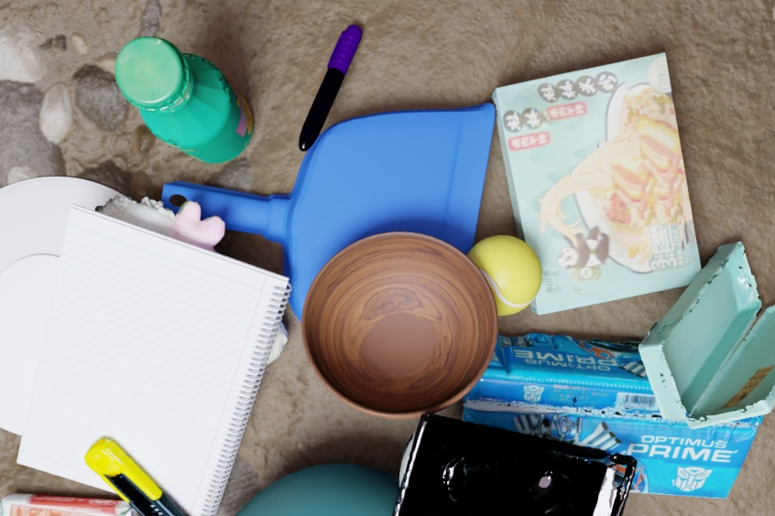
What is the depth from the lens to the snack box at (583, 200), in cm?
71.3
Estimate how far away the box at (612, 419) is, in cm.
71.8
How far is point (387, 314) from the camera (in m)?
0.623
